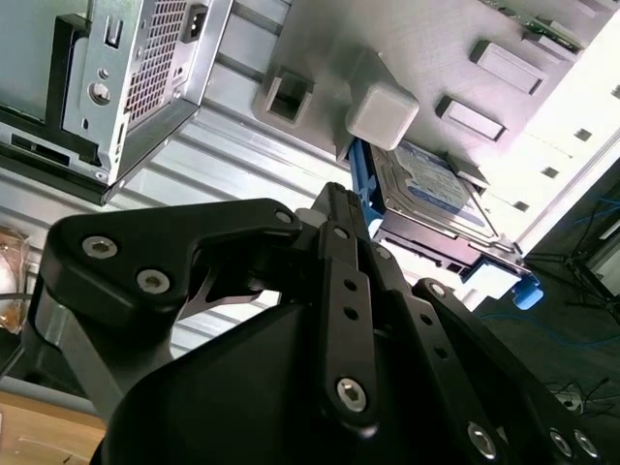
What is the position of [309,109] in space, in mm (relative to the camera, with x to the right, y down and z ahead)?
(0, -103, 327)

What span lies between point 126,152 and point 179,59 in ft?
0.30

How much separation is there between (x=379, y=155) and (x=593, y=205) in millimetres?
1333

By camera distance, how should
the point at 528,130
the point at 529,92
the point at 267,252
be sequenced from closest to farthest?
the point at 267,252 → the point at 529,92 → the point at 528,130

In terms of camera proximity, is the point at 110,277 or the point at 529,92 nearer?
the point at 110,277

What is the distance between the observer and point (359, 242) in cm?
12.9

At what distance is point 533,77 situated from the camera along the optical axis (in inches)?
11.64

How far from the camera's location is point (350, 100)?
321 millimetres

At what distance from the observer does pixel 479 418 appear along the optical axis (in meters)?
0.07

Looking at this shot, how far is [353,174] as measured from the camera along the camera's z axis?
0.27 meters

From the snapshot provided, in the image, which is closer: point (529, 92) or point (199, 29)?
point (199, 29)

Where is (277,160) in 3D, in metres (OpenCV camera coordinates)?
(-0.030, -0.066, 0.359)

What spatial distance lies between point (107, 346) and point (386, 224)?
0.16 metres

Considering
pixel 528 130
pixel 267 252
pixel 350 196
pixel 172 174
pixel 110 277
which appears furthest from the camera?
pixel 172 174

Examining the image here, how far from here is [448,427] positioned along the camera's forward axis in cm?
6.6

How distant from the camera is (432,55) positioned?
0.30 metres

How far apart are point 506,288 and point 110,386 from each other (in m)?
0.22

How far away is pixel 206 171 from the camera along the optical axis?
0.37 m

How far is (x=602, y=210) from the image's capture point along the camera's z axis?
125.0cm

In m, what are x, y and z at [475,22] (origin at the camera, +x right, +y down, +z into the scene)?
(0.125, -0.156, 0.286)

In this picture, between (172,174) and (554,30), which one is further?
(172,174)

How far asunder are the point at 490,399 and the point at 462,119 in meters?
0.27

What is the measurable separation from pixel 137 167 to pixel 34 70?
0.07m
